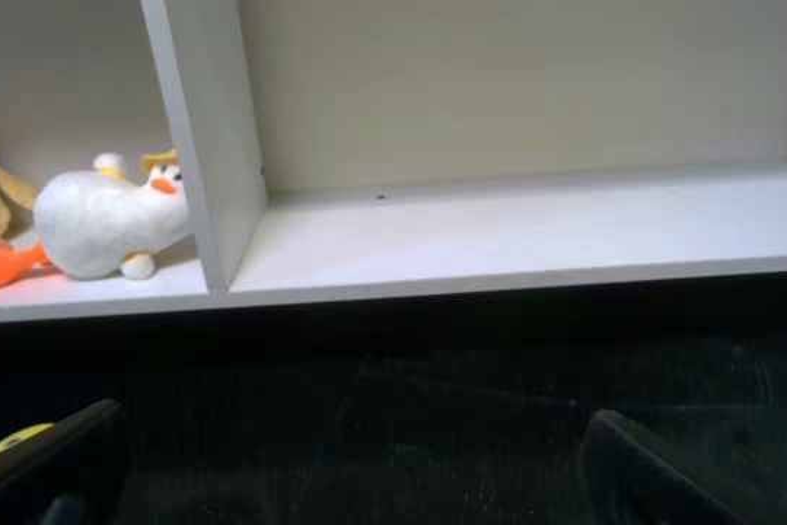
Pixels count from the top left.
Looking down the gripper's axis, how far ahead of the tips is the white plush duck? Roughly 0.215 metres.
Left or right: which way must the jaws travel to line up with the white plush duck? The white plush duck? left.
